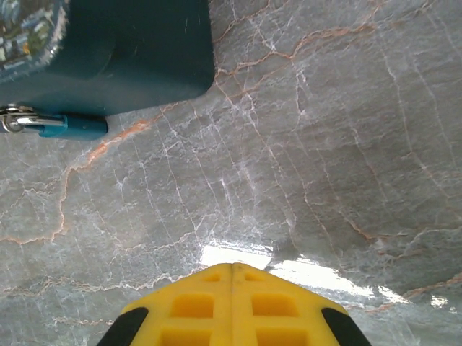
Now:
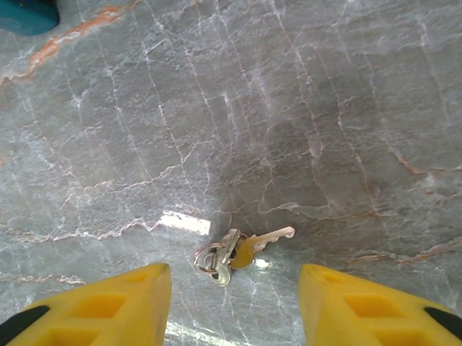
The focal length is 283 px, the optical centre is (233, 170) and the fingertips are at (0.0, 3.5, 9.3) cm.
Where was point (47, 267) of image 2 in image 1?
[98, 313]
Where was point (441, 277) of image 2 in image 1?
[403, 325]
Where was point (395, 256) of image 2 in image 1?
[363, 306]
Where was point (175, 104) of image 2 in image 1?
[187, 187]
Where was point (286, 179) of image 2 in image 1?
[272, 243]
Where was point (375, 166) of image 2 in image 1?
[337, 233]
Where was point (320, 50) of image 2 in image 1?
[286, 148]
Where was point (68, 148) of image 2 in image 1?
[114, 219]
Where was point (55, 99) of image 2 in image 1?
[105, 184]
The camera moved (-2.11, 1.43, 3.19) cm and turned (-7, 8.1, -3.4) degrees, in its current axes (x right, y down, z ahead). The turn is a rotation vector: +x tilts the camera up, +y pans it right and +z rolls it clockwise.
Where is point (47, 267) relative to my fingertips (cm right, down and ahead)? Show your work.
In image 1: (98, 313)
Lens distortion: small
With the camera's turn undone = (98, 313) rotated by (7, -8.1, 3.4) degrees = (46, 272)
Shift in y = 272 − 267 = 5 px, too small to triangulate
Estimated depth ≈ 14.8 cm
Right of the camera ≈ -9.9 cm
Down from the camera ≈ 5.2 cm
From the fingertips = (right, down, depth) − fingertips = (-9.9, 5.2, 14.8) − (0.0, 3.5, 9.3) = (-9.9, 1.7, 5.5) cm
Between the fingers? no
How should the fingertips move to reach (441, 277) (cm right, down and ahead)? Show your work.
In image 1: (403, 325)
Lens distortion: small
With the camera's turn undone = (403, 325) rotated by (7, -8.1, 3.4) degrees = (338, 282)
Shift in x = 338 − 441 = -103 px
Pixels from centre = 338 − 233 = 105 px
Depth = (focal length × move right − pixels from centre × move ahead) ÷ shift = (283 × (-2.11) − 105 × 3.19) ÷ (-103) = (-597.13 − 334.95) ÷ (-103) = -932.08 ÷ (-103) = 9.0 cm
Right of the camera = (x − centre x) × depth ÷ focal length = (441 − 233) × 9.0 ÷ 283 = 6.6 cm
Down from the camera = (y − centre y) × depth ÷ focal length = (277 − 170) × 9.0 ÷ 283 = 3.4 cm
From the fingertips = (right, down, depth) − fingertips = (6.6, 3.4, 9.0) − (0.0, 3.5, 9.3) = (6.6, -0.1, -0.3) cm
Between the fingers? no
